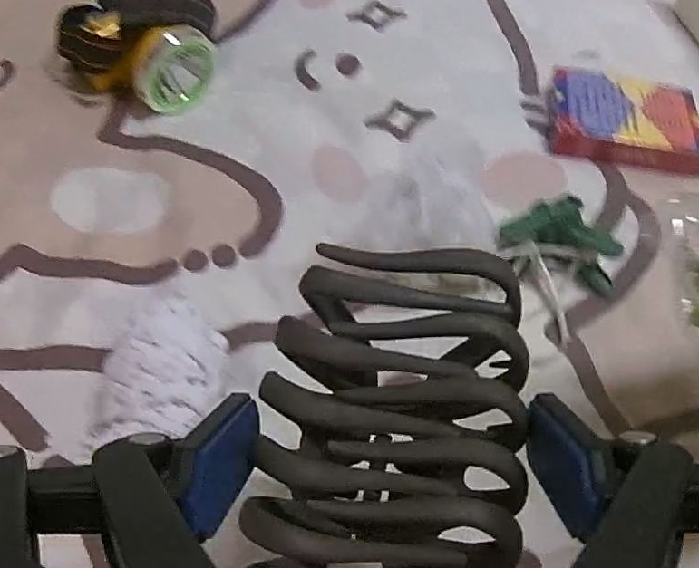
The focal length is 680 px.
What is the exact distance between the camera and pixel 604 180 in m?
0.336

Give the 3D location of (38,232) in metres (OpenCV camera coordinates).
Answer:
(-0.154, -0.024, 0.310)

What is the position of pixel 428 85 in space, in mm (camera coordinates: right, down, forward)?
(45, -115, 380)

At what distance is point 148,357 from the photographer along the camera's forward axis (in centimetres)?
23.7

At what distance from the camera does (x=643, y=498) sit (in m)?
0.081

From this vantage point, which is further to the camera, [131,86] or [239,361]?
[131,86]

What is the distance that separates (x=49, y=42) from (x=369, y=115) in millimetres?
226

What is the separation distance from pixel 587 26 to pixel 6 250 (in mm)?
383

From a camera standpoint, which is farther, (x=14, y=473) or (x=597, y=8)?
(x=597, y=8)

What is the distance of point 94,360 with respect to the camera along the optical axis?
27.1 cm

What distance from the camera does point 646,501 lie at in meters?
0.080

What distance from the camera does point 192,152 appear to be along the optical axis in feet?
1.154

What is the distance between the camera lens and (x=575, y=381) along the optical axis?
0.266 m

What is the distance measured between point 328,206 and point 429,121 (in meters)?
0.081

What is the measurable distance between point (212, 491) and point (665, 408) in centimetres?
21.9

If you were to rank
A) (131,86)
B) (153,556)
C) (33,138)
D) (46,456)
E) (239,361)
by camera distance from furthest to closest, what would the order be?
(131,86) → (33,138) → (239,361) → (46,456) → (153,556)

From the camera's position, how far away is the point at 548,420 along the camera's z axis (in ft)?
0.409
